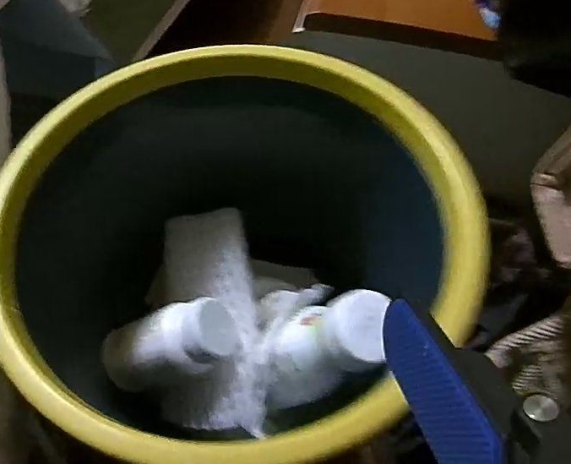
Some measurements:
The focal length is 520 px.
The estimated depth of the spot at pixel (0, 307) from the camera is 193 mm.
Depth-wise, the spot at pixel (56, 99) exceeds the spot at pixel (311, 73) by 254 mm.
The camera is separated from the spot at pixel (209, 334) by 302 mm.
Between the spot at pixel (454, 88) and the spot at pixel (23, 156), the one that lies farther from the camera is the spot at pixel (454, 88).
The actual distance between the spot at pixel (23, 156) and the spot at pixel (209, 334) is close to 147 mm.
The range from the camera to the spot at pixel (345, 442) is 172 mm.
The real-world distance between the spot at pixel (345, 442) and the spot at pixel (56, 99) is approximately 519 mm.
